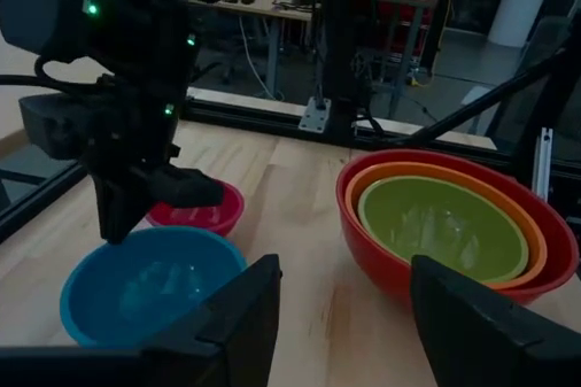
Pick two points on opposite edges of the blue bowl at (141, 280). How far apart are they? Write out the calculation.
True size ≈ 14.2 cm
Opposite edges: (67, 329), (213, 234)
Size in the image = √((213 − 67)² + (329 − 234)²) = 174 px
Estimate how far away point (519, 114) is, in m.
1.649
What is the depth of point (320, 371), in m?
0.346
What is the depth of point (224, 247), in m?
0.365
